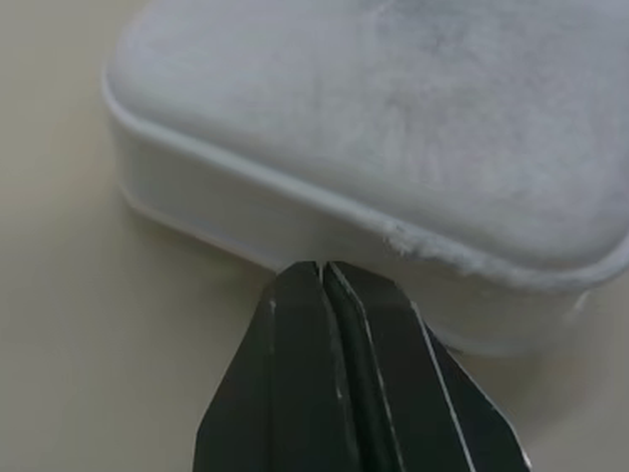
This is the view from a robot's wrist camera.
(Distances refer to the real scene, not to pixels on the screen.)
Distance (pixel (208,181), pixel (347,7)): 4 centimetres
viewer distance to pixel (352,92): 10 centimetres
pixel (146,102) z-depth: 10 centimetres
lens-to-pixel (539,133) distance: 10 centimetres
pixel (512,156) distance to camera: 9 centimetres
